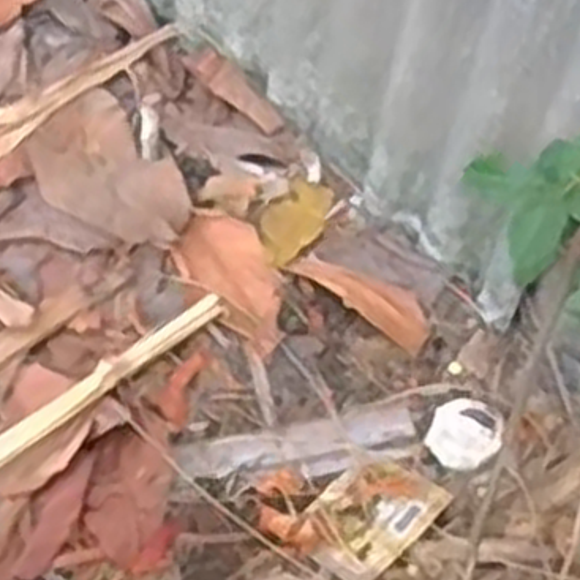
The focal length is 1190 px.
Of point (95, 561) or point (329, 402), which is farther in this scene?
point (329, 402)

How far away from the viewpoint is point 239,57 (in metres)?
1.141

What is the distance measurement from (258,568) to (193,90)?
50.8cm

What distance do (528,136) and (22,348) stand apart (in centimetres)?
42.0

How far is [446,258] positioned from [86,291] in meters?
0.305

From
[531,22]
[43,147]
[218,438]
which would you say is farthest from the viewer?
[43,147]

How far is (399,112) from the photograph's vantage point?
1001 mm

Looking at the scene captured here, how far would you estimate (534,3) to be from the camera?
82.9 centimetres

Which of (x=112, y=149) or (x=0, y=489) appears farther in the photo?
(x=112, y=149)

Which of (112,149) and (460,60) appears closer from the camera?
(460,60)

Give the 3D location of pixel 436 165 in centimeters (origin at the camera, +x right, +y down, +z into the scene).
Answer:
(11.8, -10.0, 98.7)

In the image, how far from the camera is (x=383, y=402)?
953 mm

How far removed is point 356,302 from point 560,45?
26.7 centimetres

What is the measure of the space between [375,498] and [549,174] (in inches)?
10.66

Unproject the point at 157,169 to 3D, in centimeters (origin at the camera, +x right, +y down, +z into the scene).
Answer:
(-11.6, -10.4, 104.0)

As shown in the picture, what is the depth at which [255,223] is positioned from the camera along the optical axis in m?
1.029

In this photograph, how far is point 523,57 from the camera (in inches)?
33.63

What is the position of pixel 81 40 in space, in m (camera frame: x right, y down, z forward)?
(-0.212, -0.252, 1.215)

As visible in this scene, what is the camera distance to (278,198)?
3.439 ft

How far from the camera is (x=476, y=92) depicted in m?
0.909

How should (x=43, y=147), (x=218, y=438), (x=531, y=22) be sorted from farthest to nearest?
(x=43, y=147) > (x=218, y=438) > (x=531, y=22)

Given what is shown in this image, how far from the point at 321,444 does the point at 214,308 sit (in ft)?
0.463

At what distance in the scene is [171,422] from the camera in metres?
0.919
